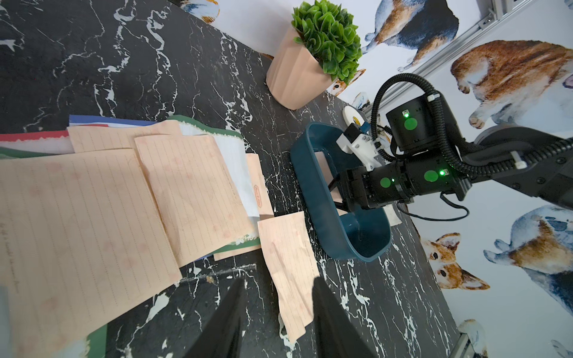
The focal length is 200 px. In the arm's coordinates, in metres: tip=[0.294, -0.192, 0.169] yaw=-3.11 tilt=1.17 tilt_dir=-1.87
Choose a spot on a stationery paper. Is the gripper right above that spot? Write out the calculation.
Stationery paper: pixel (88, 260)
Going straight down, the gripper lands at: (182, 303)
Gap right in the image ≈ -0.082 m
Gap up in the image ≈ 0.025 m
Image right, in the arm's axes = (cos(yaw), sin(yaw)) = (cos(-3.11), sin(-3.11)) = (-1.000, -0.032)
Image up, in the arm's axes = (-sin(yaw), cos(yaw)) = (0.032, -1.000)
Move = gap right * image right + gap up * image up = -0.082 * (-1.000, -0.032) + 0.025 * (0.032, -1.000) = (0.083, -0.022) m
Target = tip + move = (0.294, -0.192) + (0.083, -0.022) = (0.377, -0.214) m
Length of the move = sqrt(0.083^2 + (-0.022)^2) = 0.086 m
Lined up (within 0.02 m)? 0.086 >= 0.02, so no
